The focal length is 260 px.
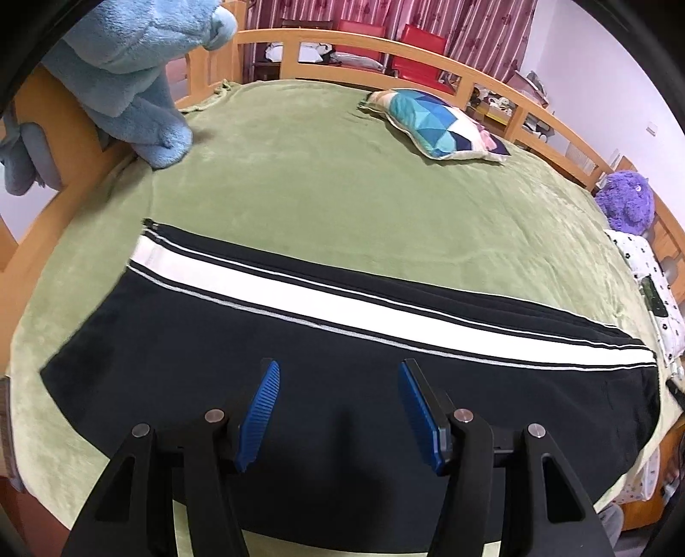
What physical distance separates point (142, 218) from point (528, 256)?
0.612 metres

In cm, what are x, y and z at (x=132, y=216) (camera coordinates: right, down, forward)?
(-29.7, -11.8, 28.2)

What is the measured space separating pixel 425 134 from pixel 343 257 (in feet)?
1.321

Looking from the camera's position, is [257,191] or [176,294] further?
[257,191]

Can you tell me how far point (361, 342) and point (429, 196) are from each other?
12.05 inches

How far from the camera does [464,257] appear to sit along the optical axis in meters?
0.330

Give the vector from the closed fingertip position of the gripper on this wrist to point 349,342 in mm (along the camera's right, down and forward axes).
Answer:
(10, 2, 90)

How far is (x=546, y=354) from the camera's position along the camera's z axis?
0.242 metres

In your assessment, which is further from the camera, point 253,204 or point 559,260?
point 559,260

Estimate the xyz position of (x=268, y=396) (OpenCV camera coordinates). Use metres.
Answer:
(-0.028, 0.040, 0.099)

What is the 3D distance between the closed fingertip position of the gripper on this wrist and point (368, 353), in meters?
0.092

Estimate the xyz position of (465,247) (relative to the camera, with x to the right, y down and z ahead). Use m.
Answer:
(0.183, -0.074, 0.343)

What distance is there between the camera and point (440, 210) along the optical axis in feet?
1.265

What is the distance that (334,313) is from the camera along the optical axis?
0.233 meters

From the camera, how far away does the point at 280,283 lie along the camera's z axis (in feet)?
0.785

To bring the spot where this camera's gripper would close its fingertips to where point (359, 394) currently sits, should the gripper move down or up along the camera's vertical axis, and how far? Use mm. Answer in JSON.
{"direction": "down", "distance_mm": 40}

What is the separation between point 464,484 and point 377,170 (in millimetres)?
465

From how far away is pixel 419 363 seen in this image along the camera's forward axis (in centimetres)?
22.0

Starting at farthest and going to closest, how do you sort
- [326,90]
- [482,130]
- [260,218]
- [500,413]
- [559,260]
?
1. [326,90]
2. [482,130]
3. [559,260]
4. [260,218]
5. [500,413]

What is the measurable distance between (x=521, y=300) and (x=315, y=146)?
0.441 m

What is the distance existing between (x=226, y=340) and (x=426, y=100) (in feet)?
2.298

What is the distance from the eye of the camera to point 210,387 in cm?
18.0

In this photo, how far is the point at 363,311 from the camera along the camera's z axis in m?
0.239

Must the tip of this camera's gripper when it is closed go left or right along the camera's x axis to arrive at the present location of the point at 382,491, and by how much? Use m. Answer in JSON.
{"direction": "right", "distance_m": 0.033}

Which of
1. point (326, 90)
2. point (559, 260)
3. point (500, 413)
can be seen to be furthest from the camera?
point (326, 90)

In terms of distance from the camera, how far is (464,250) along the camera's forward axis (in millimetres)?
338
